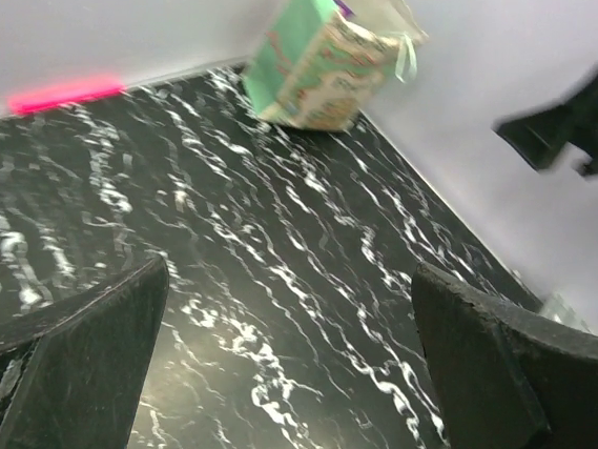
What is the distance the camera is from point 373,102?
35.14 inches

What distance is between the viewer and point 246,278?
1.847 feet

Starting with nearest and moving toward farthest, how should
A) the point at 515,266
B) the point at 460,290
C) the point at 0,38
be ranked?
the point at 460,290, the point at 0,38, the point at 515,266

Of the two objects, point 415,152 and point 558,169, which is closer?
point 558,169

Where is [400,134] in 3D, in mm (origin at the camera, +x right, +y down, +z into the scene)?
(216, -192, 877)

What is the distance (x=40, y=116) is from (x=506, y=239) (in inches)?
32.43

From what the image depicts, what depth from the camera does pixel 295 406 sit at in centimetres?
50.0

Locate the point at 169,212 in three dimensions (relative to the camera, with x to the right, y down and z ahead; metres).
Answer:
(-0.179, -0.016, 0.568)

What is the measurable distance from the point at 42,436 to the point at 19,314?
1.444ft

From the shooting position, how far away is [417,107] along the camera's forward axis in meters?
0.824

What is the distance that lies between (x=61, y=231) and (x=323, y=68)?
0.422 metres

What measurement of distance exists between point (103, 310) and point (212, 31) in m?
0.725

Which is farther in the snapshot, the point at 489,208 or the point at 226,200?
the point at 489,208

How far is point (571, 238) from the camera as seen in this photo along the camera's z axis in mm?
725

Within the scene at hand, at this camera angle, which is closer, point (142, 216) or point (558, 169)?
point (142, 216)

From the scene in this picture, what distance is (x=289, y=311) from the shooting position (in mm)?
563

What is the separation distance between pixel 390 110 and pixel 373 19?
0.719ft

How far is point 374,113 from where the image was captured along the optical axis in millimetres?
901

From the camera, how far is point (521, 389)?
0.078m

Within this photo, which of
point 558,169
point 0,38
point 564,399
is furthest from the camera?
point 558,169

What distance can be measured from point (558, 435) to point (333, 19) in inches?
22.95

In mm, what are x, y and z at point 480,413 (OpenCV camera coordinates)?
(42, 43, 95)

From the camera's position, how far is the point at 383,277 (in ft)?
2.155
